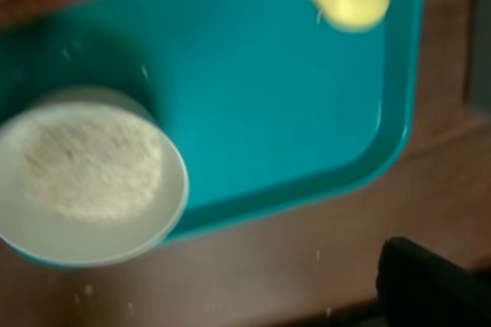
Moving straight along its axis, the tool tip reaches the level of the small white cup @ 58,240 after 13 centimetres.
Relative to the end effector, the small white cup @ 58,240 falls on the left.
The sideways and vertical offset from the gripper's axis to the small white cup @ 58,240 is 8 centimetres left and 13 centimetres down.
